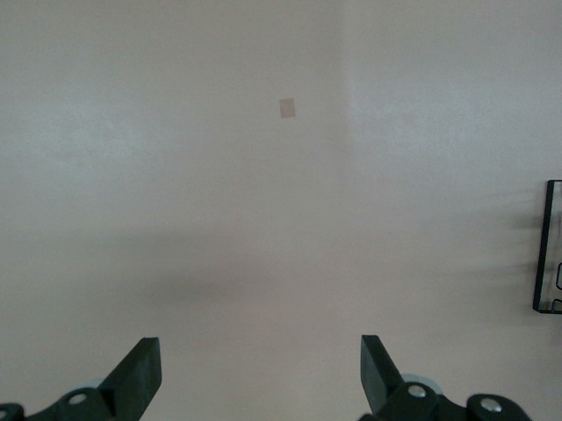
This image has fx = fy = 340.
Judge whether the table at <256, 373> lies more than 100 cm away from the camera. Nope
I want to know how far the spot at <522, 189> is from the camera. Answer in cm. 55.8 cm, roughly.
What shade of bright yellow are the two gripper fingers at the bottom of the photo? The gripper fingers aren't yellow; they are black.
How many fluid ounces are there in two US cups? Two US cups contain 16 US fluid ounces.
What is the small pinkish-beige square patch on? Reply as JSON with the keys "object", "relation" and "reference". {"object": "small pinkish-beige square patch", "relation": "on", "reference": "pale surface"}
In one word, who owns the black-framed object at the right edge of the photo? Unknown
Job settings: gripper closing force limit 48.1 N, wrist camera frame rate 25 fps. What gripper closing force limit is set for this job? The gripper closing force limit is 48.1 N.
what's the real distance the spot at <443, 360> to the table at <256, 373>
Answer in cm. That's roughly 33.3 cm.
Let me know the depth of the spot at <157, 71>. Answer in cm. Around 55.1 cm.
